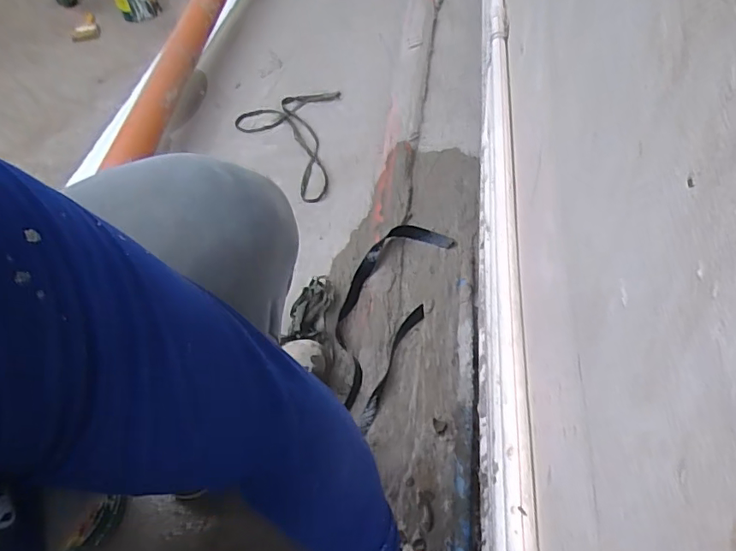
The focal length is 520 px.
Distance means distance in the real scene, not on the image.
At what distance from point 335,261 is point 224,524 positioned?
49.1 cm

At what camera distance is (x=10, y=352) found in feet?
0.598

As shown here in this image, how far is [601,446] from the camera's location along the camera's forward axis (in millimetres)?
293

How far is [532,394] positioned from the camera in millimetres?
490

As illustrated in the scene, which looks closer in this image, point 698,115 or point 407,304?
point 698,115

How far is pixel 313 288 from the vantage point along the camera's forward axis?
945mm

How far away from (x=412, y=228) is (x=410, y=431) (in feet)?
1.319

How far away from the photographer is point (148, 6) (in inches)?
70.30

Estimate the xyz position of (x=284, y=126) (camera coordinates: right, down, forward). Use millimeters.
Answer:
(-204, -365, 1270)

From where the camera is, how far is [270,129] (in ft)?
4.150

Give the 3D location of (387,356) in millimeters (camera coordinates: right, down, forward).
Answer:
(32, 135, 865)

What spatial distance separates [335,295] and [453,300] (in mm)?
213

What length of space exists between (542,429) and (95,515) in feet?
1.884

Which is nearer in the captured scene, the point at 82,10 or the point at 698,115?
the point at 698,115

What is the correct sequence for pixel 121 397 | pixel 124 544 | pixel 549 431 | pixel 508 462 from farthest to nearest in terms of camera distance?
pixel 124 544 → pixel 508 462 → pixel 549 431 → pixel 121 397

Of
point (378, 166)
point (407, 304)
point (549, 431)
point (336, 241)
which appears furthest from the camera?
point (378, 166)

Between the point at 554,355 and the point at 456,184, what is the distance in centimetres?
75.1

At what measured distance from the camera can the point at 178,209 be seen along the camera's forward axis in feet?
1.215

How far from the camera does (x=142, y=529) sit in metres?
0.717

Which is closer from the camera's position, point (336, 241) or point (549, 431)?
point (549, 431)

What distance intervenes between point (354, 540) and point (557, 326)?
23.7 centimetres

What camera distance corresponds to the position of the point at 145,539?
0.713m

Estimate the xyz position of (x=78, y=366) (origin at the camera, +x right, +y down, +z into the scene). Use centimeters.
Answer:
(-11.6, 3.7, 20.8)
